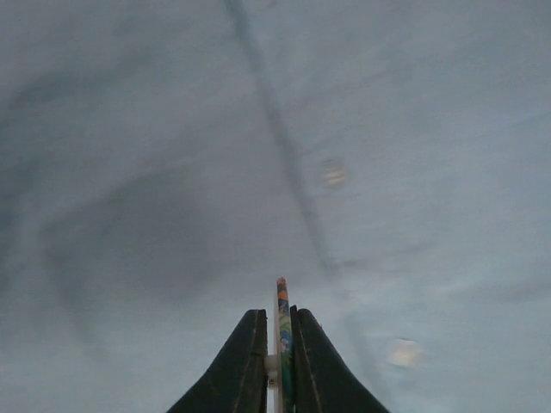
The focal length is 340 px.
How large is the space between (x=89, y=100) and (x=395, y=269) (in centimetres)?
16.2

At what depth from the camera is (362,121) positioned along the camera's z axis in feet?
0.519

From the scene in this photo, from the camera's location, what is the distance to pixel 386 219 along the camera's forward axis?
0.157m

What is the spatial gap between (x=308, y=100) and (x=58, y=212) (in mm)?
126

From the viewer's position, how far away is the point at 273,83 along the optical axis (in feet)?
0.517

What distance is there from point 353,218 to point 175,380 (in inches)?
4.32

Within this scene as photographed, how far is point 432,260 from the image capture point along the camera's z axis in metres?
0.156

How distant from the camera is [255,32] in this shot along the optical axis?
6.22 inches

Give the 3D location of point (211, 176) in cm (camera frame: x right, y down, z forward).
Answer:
(-2.8, -1.4, 15.5)

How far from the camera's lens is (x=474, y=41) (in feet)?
0.529

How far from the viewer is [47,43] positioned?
15.4 centimetres

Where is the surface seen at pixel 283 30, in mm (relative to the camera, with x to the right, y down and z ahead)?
(5, -84, 158)

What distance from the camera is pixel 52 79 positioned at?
0.505 ft

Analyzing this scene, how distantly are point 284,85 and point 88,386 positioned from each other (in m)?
0.164
